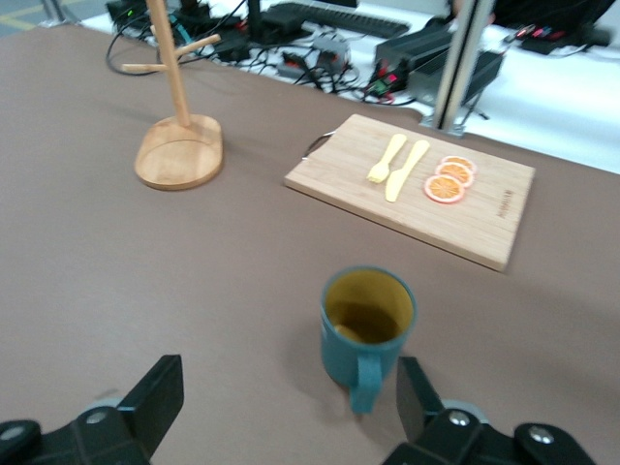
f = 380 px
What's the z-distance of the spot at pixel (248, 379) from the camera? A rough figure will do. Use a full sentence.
From the lens, the spot at pixel (248, 379) is about 15 inches away.
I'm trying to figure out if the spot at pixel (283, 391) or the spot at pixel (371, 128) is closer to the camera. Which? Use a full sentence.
Weighing the spot at pixel (283, 391) against the spot at pixel (371, 128) for camera distance, the nearer is the spot at pixel (283, 391).
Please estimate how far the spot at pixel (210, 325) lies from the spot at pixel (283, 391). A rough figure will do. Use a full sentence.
The spot at pixel (210, 325) and the spot at pixel (283, 391) sit about 4 inches from each other.
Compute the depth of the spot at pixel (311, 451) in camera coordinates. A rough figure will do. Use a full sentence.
The image puts the spot at pixel (311, 451) at a depth of 13 inches.
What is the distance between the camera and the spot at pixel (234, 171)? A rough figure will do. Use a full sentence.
The camera sees the spot at pixel (234, 171) at a depth of 24 inches.
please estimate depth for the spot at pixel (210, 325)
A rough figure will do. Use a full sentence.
By my estimate, the spot at pixel (210, 325) is 16 inches from the camera.
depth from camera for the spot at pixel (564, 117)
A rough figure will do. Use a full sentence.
From the lens, the spot at pixel (564, 117) is about 31 inches away.
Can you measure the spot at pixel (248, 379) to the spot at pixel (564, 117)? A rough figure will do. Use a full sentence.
The 3D distance between the spot at pixel (248, 379) and the spot at pixel (564, 117) comes to 32 inches.
